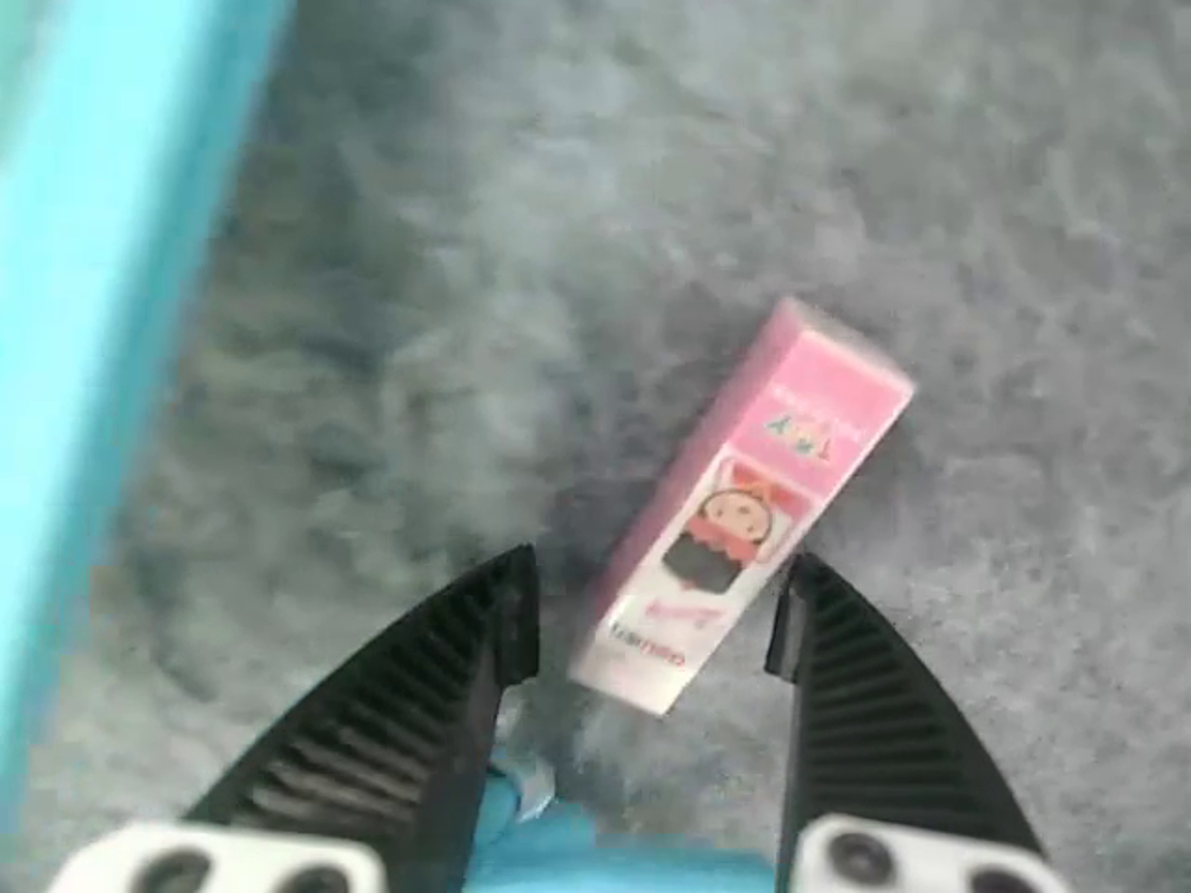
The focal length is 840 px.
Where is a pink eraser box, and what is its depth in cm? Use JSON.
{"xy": [812, 399], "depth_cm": 10.4}
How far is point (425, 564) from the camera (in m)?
0.131
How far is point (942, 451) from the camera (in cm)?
12.4
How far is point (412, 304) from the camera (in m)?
0.115
